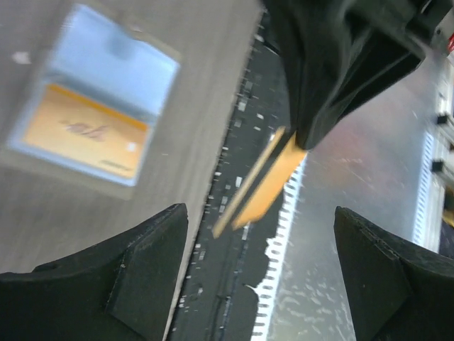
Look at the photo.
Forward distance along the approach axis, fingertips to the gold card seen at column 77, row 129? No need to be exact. ~11 centimeters
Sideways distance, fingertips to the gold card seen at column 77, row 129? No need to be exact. 15 centimeters to the left
